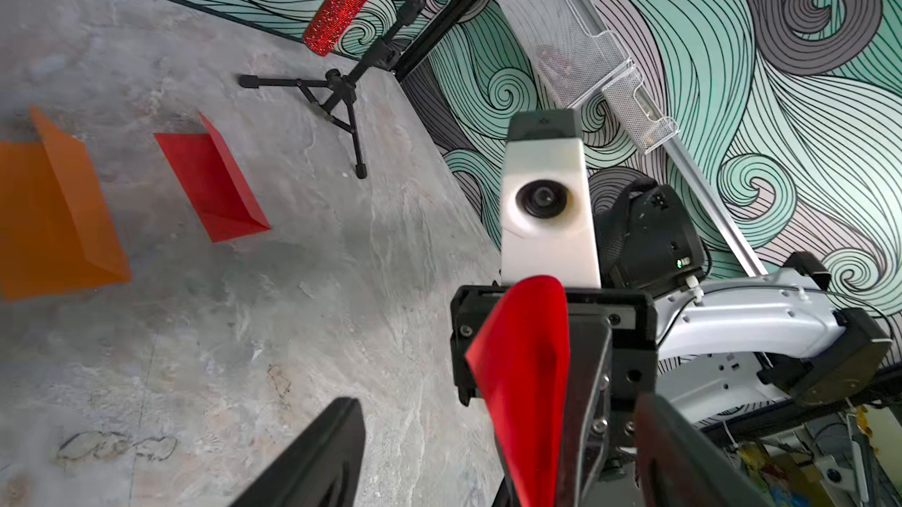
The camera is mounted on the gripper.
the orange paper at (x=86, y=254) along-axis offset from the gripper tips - 165 mm.
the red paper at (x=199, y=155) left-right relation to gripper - Left.
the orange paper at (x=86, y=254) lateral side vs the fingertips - Left.
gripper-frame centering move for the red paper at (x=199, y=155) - Left 316 mm, then down 32 mm.
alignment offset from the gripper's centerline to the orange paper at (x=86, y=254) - Left 313 mm, then down 61 mm.
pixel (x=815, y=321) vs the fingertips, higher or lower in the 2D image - Higher.
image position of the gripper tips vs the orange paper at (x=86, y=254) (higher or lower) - Lower.
